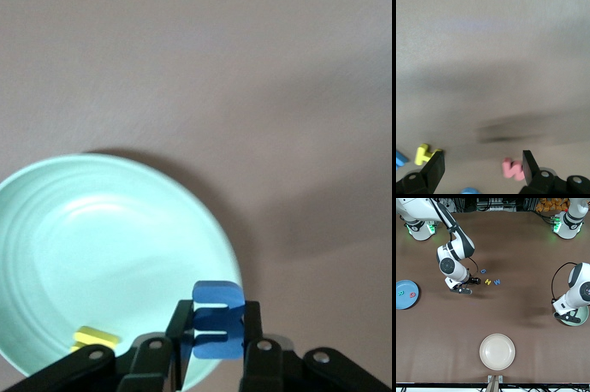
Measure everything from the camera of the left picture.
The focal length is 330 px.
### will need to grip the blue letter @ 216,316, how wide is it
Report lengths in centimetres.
2.2 centimetres

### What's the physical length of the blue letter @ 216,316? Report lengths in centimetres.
3.5 centimetres

